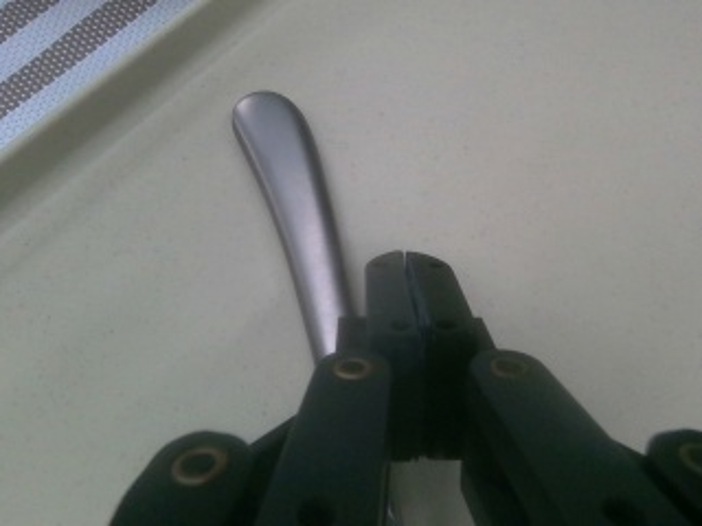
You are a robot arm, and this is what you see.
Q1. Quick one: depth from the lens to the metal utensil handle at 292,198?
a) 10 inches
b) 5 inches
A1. b) 5 inches

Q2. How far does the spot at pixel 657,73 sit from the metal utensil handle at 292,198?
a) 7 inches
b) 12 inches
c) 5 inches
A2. c) 5 inches

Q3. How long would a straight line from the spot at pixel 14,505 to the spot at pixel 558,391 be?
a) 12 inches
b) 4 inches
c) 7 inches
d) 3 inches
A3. b) 4 inches

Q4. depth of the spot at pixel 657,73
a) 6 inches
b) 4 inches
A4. a) 6 inches

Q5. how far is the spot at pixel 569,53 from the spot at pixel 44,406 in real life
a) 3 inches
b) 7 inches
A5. b) 7 inches

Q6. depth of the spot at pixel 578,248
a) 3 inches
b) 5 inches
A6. b) 5 inches

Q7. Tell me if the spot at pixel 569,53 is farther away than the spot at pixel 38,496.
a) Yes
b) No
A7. a) Yes

